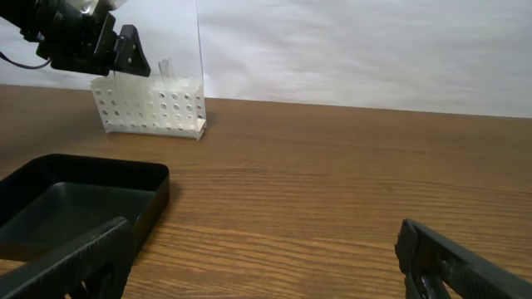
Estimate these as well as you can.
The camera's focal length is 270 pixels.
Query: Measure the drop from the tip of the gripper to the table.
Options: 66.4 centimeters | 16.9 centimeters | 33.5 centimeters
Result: 16.9 centimeters
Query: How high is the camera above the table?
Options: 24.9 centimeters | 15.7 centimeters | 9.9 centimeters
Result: 24.9 centimeters
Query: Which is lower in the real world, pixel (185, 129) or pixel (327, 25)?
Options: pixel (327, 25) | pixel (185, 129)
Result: pixel (185, 129)
